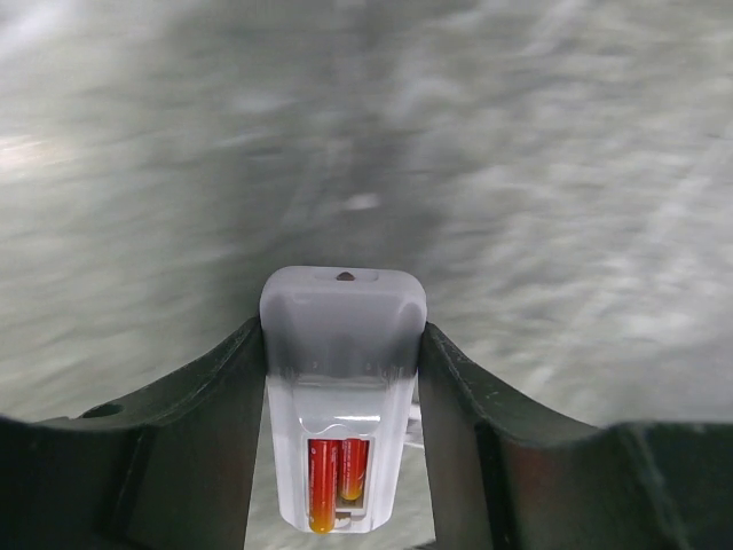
Find the distance between the spot at pixel 324,159 and the camera.
Options: 5.9 centimetres | 12.7 centimetres | 2.8 centimetres | 1.3 centimetres

12.7 centimetres

Find the distance between the spot at pixel 353,102 and the camera.
Options: 18.2 centimetres | 8.1 centimetres | 12.1 centimetres

12.1 centimetres

Find the distance between the spot at pixel 406,342 and the camera.
Options: 9.4 centimetres | 13.3 centimetres | 18.8 centimetres

13.3 centimetres

Find the distance between the spot at pixel 322,108 and the camera.
Options: 11.9 centimetres | 21.1 centimetres | 6.7 centimetres

11.9 centimetres

Find the distance between the spot at pixel 207,339 and the camera.
Options: 26.6 centimetres | 14.8 centimetres

14.8 centimetres

